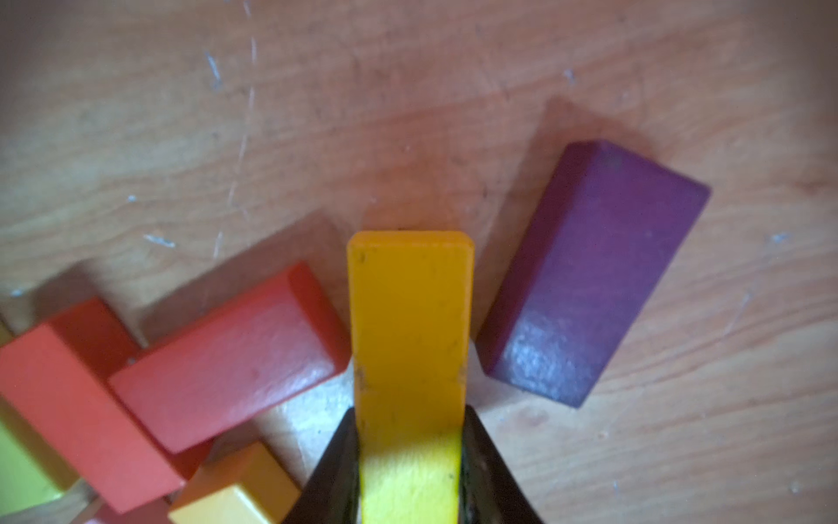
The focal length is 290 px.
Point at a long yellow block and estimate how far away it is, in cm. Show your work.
Location: (410, 308)
Endpoints: (354, 377), (465, 377)
Span in pixels = 465 - 354 = 111 px
Real span: about 2.9 cm
Distance = focal length * real span / span in pixels = 290 * 2.9 / 111 = 7.6 cm
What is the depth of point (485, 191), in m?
0.081
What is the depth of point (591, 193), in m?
0.065
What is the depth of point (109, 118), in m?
0.078
